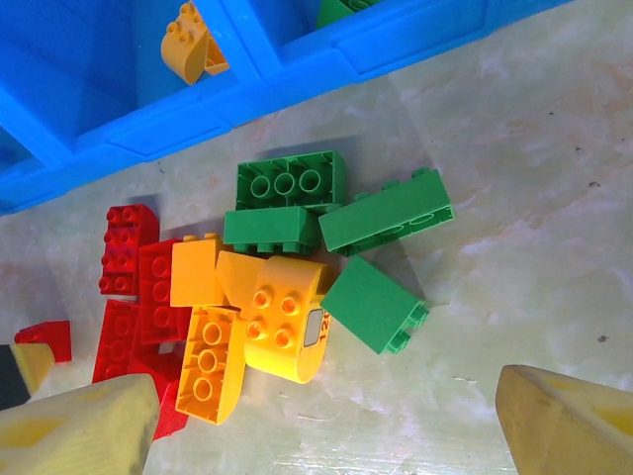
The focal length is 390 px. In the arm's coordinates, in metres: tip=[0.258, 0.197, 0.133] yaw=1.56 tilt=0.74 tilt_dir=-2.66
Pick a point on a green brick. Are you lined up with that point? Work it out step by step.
Green brick: pixel (366, 301)
Spot straight below the gripper: (418, 348)
Gap right in the image ≈ -0.017 m
Gap up in the image ≈ 0.025 m
Image right, in the arm's axes = (cos(yaw), sin(yaw)) = (cos(1.56), sin(1.56)) = (0.011, 1.000)
Image up, in the arm's axes = (-sin(yaw), cos(yaw)) = (-1.000, 0.011)
Move = gap right × image right + gap up × image up = -0.017 × (0.011, 1.000) + 0.025 × (-1.000, 0.011) = (-0.025, -0.017) m
New position = tip + move = (0.258, 0.197) + (-0.025, -0.017) = (0.233, 0.180) m
Length of the move = √((-0.025)² + (-0.017)²) = 0.030 m
Lined up (within 0.02 m)? 0.030 ≥ 0.02, so no
